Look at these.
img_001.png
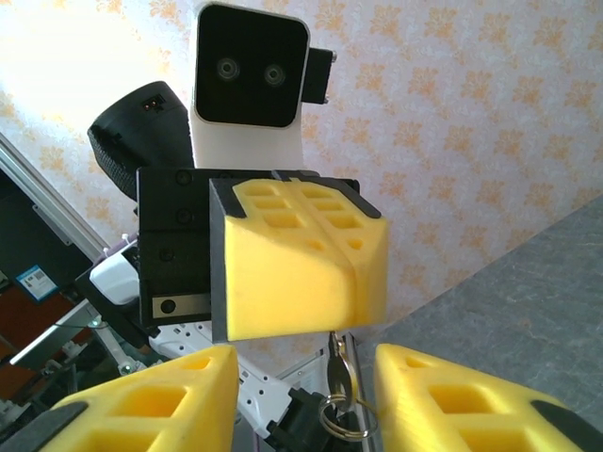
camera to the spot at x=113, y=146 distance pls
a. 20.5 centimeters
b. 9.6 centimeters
a
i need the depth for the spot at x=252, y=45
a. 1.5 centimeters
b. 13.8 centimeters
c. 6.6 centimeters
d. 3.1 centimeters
b
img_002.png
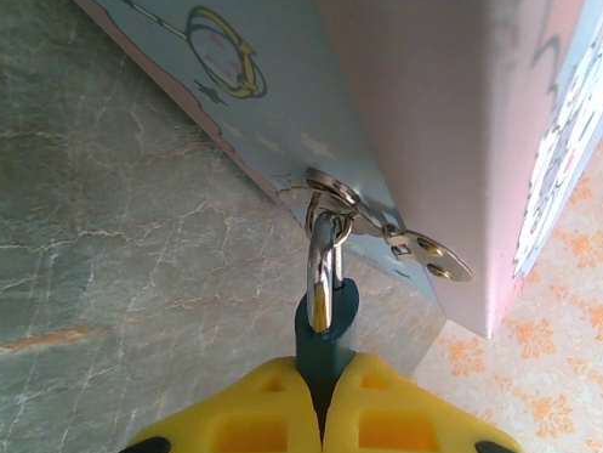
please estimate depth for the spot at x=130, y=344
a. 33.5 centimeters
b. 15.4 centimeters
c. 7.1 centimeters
b
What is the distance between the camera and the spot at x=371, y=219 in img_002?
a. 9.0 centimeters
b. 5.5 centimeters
a
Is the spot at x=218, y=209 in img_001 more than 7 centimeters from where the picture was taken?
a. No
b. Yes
b
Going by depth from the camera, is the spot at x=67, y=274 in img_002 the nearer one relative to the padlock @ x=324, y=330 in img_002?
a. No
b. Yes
a
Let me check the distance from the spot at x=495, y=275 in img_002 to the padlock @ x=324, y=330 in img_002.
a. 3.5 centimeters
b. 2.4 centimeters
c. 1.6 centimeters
a
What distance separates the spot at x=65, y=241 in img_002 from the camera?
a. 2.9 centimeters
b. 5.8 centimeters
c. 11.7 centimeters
c
